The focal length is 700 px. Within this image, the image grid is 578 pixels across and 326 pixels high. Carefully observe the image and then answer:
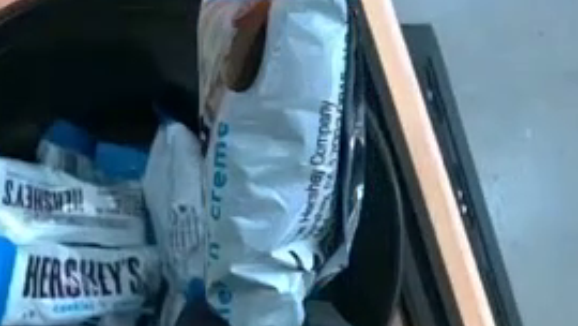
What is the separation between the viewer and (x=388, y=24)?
33.4 centimetres

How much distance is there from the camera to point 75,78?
236 millimetres

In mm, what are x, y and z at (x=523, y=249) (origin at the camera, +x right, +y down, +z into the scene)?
(401, 152, 1243)

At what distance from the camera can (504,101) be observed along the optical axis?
1.29 meters

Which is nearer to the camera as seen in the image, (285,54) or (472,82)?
(285,54)

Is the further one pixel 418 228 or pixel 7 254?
pixel 418 228

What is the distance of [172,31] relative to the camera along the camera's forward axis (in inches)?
8.66

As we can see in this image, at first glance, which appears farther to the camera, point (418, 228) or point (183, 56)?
point (418, 228)

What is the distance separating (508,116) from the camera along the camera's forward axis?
4.217 ft

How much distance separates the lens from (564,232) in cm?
127.0

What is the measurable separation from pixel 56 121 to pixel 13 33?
0.07 meters

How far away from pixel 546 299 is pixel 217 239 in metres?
1.25

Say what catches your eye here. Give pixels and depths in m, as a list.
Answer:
- blue-and-silver candy (275, 161): 0.093 m

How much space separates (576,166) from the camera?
1301 millimetres

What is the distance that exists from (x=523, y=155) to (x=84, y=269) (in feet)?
3.75

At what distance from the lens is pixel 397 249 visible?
0.20 metres

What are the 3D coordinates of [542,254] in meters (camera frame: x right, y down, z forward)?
(0.436, 0.161, 1.251)

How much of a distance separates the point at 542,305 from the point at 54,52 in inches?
46.10
